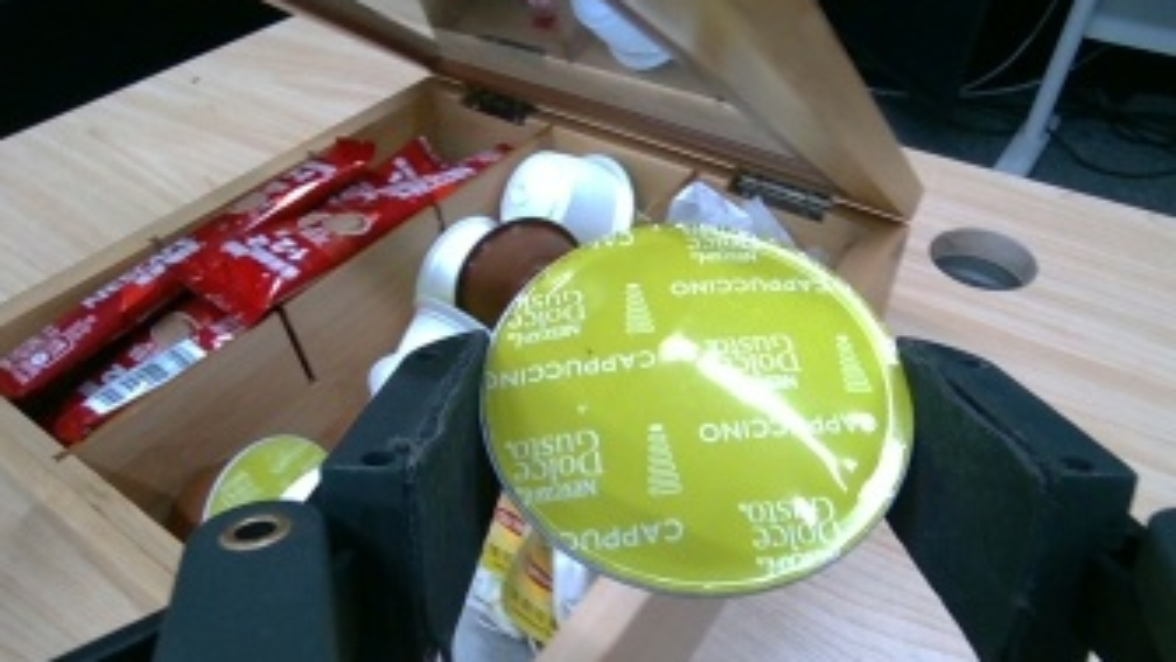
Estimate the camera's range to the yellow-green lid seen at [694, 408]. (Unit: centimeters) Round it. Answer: 8 cm
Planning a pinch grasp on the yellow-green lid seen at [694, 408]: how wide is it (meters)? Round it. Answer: 0.05 m
